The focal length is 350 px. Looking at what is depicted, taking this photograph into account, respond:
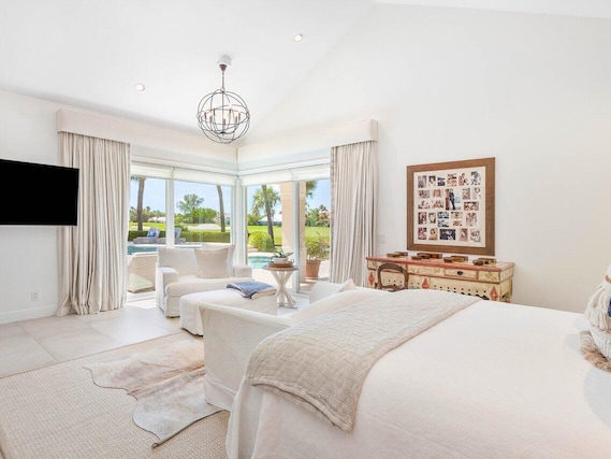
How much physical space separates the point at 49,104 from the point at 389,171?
4382 millimetres

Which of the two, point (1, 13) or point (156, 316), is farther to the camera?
point (156, 316)

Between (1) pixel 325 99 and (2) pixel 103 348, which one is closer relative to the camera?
(2) pixel 103 348

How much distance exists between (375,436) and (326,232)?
4455 mm

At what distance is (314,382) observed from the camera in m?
1.27

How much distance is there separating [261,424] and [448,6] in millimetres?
4638

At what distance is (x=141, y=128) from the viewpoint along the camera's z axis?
200 inches

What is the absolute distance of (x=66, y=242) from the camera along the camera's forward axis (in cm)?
432

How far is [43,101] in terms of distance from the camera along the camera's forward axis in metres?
4.23

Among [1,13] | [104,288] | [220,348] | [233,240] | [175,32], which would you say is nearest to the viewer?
[220,348]

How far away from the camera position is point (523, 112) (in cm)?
365

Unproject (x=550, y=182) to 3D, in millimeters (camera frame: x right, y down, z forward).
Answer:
(2383, -460, 3523)

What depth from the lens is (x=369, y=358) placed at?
128 centimetres

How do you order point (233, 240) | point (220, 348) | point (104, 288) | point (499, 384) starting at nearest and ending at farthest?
point (499, 384) < point (220, 348) < point (104, 288) < point (233, 240)

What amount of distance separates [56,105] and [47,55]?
0.81 metres

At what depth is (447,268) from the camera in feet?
11.6

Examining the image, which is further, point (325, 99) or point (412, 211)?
point (325, 99)

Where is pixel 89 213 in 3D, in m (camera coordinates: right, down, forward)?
(-2.83, -0.21, 4.49)

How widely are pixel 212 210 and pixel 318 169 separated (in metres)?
2.19

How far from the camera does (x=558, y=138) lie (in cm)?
348

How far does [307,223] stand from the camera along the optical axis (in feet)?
19.0

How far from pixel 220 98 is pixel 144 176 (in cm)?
170

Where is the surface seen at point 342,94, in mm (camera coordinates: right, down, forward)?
(515, -1934, 5044)
